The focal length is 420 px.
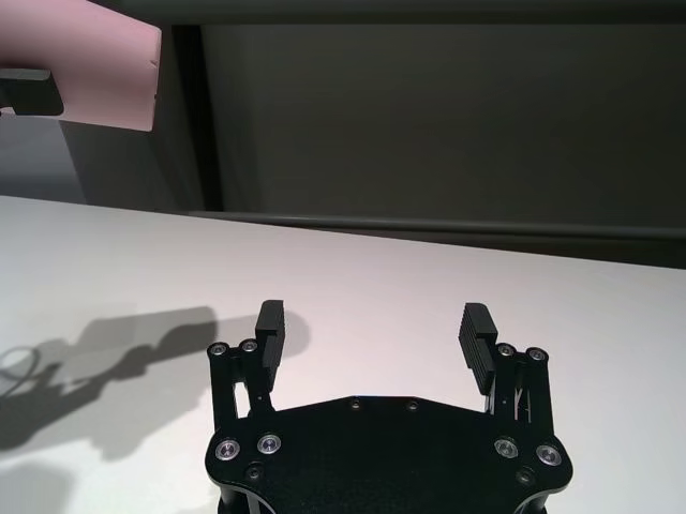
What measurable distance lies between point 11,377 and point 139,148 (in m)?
0.559

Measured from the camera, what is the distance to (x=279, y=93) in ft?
2.818

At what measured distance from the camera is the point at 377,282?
15.53 inches

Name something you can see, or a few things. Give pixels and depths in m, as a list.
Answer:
- cup (85, 58): 0.189 m

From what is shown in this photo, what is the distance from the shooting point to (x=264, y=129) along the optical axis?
90.2 centimetres

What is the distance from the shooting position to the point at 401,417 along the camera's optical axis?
0.113 meters

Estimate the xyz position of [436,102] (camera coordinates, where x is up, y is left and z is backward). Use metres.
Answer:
(0.316, -0.181, -0.834)

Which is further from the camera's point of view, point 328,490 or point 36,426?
point 36,426

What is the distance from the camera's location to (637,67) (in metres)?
0.768

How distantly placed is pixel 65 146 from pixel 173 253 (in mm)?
292

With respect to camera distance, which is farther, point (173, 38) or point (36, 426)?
point (173, 38)

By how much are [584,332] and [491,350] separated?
0.748 ft

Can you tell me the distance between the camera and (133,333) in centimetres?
33.3

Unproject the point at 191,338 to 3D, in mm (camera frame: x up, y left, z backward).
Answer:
(-60, 120, -328)

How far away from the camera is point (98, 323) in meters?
0.343

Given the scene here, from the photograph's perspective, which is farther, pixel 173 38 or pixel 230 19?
pixel 173 38

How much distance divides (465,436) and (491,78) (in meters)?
0.835

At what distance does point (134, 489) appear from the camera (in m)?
0.225
